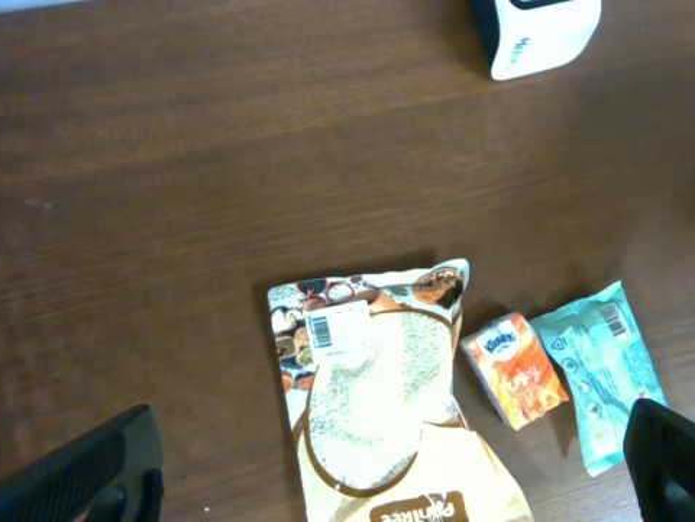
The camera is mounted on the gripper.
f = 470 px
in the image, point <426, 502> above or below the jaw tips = below
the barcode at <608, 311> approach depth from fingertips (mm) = 238
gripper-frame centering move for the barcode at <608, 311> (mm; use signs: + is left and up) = [-165, -121]
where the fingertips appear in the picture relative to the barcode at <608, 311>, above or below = below
